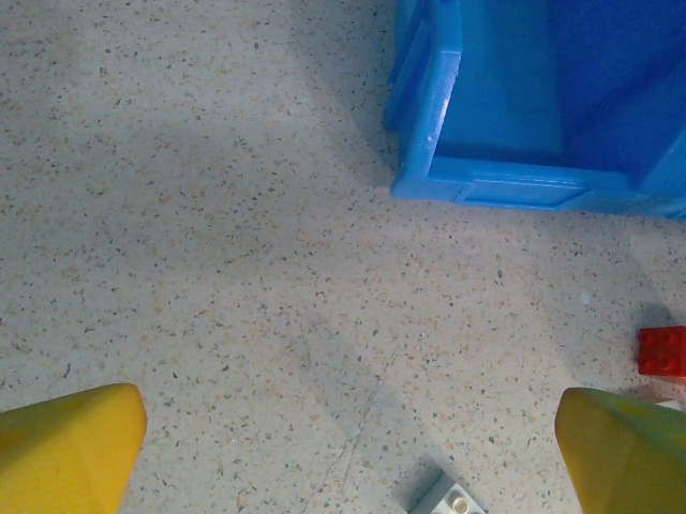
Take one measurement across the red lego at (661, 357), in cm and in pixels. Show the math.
Physical span ≈ 3.0 cm
Endpoints: (661, 328), (661, 376)
Span in the image = 376 − 328 = 48 px
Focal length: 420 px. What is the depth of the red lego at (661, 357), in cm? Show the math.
Depth = focal length × physical span / span in the image = 420 × 3.0 / 48 = 26.2 cm
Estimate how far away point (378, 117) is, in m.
0.295
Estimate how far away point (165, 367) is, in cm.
23.8
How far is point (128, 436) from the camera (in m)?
0.087
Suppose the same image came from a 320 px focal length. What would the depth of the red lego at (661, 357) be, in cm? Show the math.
Depth = focal length × physical span / span in the image = 320 × 3.0 / 48 = 20.0 cm
